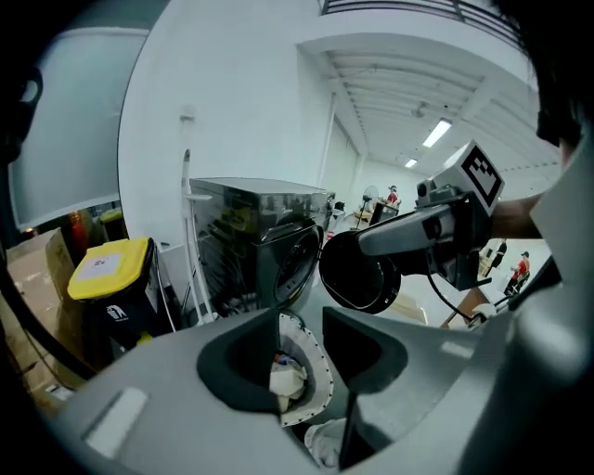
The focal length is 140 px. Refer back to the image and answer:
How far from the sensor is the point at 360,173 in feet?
16.679

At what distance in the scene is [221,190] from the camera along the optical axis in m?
0.388

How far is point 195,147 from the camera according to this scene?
635 millimetres

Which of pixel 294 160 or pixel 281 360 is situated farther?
pixel 294 160

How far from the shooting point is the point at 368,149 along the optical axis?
4.486 m

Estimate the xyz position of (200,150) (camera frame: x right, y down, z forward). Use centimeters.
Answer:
(-61.0, -55.2, 67.0)

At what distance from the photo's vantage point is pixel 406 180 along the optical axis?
4.397m

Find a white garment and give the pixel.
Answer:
[286, 379]

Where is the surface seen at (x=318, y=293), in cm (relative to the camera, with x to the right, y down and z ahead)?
(17.5, 47.7, 118.7)

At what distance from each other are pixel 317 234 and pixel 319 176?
1744 millimetres

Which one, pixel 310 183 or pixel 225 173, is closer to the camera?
pixel 225 173

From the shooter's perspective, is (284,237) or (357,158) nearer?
(284,237)

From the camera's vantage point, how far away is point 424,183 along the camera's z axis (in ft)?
0.442

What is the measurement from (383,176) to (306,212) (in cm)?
590.9

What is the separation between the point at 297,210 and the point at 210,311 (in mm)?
591

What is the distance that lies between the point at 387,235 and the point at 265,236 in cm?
30.8

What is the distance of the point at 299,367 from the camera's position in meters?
0.489

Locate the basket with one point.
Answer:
(320, 372)

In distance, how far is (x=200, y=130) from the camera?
612mm
